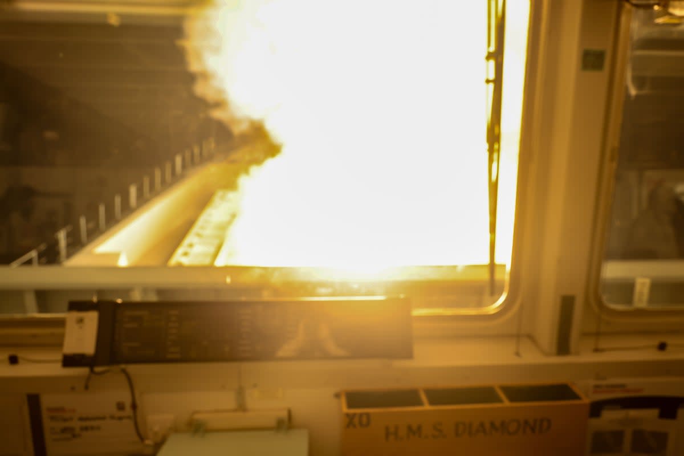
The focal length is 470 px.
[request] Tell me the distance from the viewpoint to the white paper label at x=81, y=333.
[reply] The white paper label at x=81, y=333 has a depth from the camera of 763 millimeters.
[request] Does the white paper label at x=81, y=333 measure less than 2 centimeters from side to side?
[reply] No
